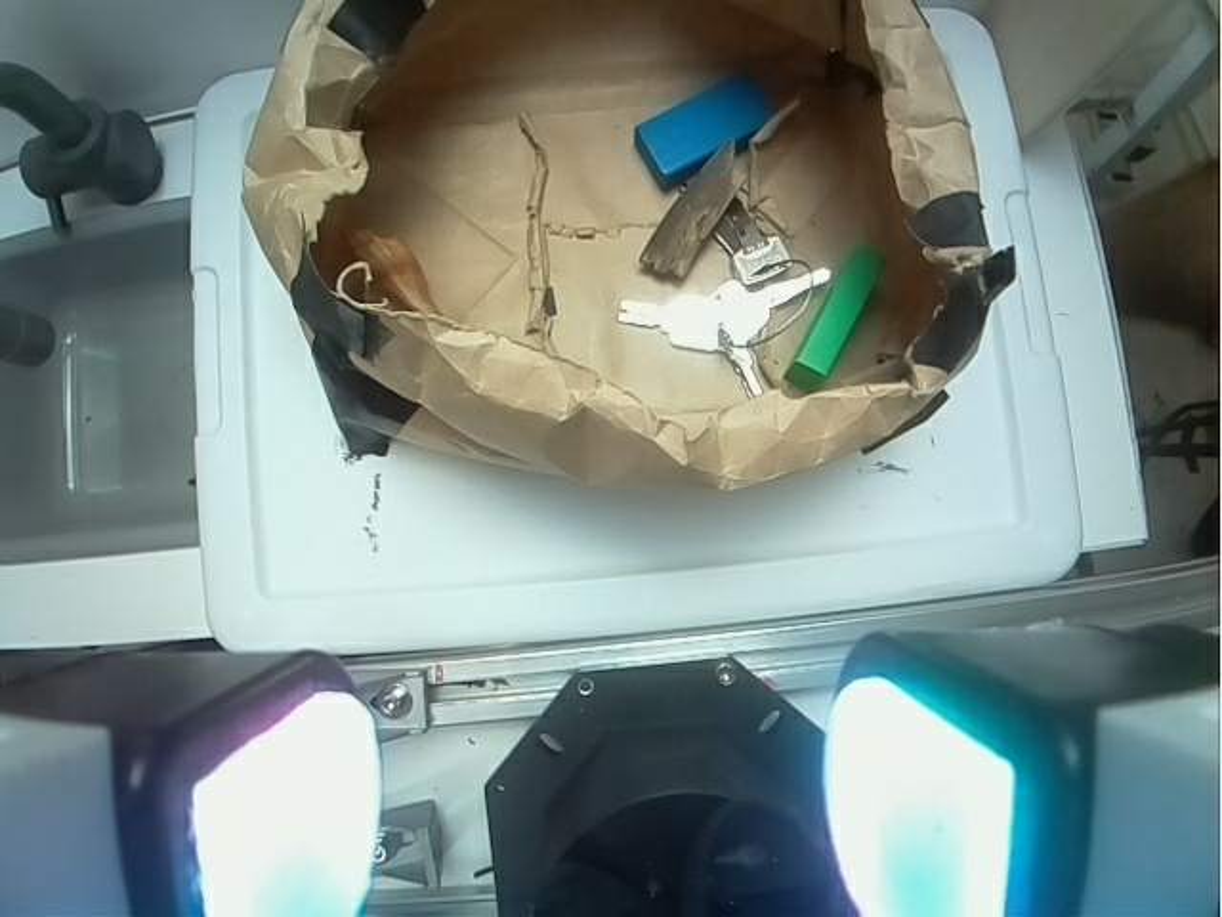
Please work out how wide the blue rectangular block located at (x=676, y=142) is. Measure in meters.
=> Approximately 0.027 meters.
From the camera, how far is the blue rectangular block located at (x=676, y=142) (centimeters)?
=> 28.7 centimeters or so.
